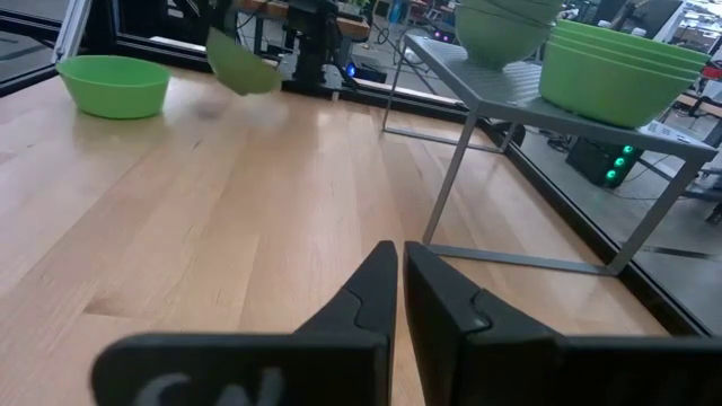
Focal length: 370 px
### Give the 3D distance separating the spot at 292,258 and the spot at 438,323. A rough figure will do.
Roughly 10 inches.

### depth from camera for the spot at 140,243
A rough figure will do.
Approximately 12 inches.

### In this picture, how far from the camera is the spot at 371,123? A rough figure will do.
I'd estimate 26 inches.

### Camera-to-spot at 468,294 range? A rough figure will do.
Roughly 3 inches from the viewpoint.

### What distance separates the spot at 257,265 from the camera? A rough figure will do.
12 inches.

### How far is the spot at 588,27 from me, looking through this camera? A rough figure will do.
I'd estimate 12 inches.

